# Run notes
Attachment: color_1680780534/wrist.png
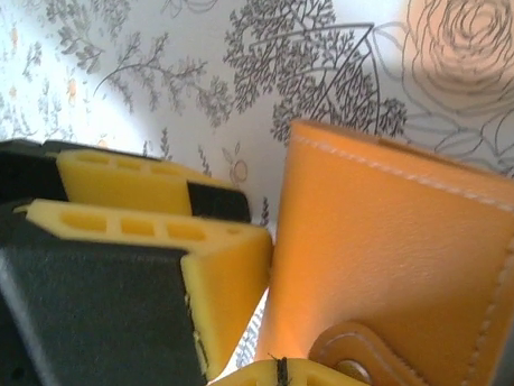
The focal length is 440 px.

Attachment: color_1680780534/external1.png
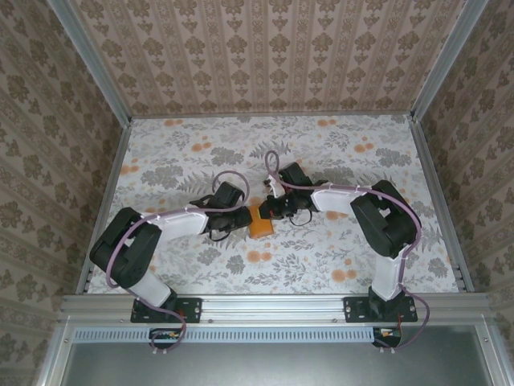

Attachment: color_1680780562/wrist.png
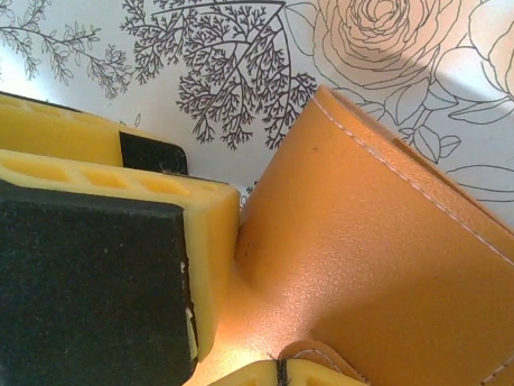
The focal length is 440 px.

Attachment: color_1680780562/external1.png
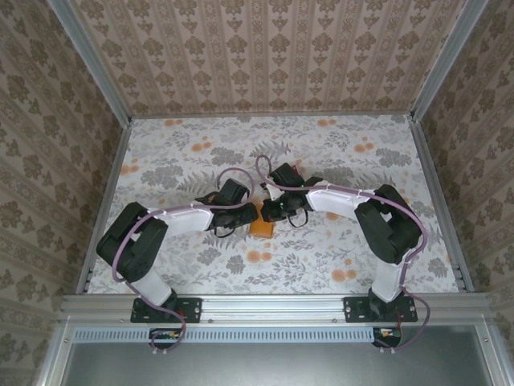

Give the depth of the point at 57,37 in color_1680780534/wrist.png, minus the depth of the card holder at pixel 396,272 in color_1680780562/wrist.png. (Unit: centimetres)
21.6 cm
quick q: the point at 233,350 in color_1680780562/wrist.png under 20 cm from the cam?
Yes
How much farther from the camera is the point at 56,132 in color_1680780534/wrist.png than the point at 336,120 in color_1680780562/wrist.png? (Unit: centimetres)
22.5 cm
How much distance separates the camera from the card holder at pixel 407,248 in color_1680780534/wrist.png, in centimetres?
7.7 cm
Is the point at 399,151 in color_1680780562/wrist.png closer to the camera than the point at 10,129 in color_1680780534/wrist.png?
Yes
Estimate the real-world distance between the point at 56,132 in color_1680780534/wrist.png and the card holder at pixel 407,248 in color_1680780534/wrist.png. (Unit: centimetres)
29.4 cm
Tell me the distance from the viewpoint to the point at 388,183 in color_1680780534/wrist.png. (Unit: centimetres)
8.0 cm
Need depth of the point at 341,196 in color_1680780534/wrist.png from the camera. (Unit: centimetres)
9.0 cm
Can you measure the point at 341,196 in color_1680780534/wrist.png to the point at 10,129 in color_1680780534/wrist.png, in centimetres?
40.8 cm
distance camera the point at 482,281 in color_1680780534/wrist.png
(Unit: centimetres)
6.6 cm
